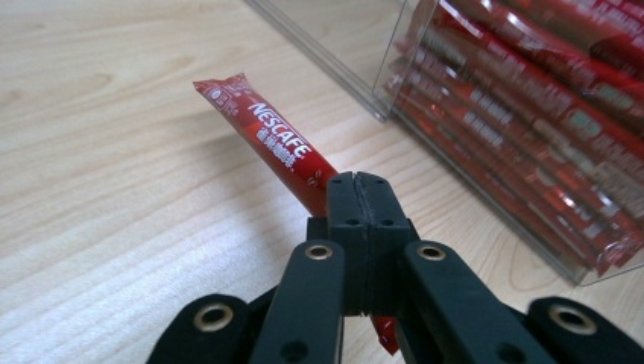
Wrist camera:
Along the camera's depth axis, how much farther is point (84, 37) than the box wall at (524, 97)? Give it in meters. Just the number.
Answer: 0.060
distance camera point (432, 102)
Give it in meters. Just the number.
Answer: 0.189
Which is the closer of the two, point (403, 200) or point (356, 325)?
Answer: point (356, 325)
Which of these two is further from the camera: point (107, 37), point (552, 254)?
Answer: point (107, 37)
